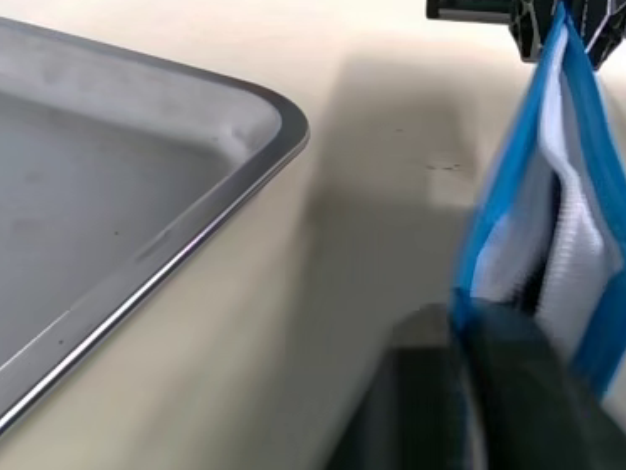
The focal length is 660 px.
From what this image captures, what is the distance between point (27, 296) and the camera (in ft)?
0.677

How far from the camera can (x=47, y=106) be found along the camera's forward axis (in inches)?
12.67

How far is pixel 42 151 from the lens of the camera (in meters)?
0.286

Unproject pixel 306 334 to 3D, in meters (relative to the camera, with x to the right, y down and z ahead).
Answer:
(-0.001, 0.029, 0.196)

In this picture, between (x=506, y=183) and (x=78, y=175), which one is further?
(x=78, y=175)

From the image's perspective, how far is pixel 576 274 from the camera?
0.101 metres

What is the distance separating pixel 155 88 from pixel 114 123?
0.026 metres

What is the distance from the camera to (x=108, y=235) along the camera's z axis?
23.5 cm

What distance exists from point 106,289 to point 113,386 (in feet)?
0.082

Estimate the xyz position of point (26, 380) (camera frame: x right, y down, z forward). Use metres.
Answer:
(-0.061, 0.031, 0.150)

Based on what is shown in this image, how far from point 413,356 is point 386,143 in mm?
244

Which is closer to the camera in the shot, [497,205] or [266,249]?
[497,205]

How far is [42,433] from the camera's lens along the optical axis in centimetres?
16.2

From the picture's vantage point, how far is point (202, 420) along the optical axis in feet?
0.550

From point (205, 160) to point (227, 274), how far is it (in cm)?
8.1

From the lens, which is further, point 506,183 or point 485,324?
point 506,183

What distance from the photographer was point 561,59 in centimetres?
15.1

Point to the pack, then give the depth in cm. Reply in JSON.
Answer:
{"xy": [569, 217], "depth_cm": 10.6}
